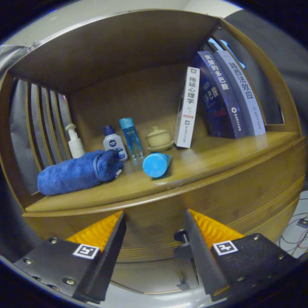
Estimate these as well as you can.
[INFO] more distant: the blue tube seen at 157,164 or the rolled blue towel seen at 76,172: the rolled blue towel
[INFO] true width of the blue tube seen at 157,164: 34 millimeters
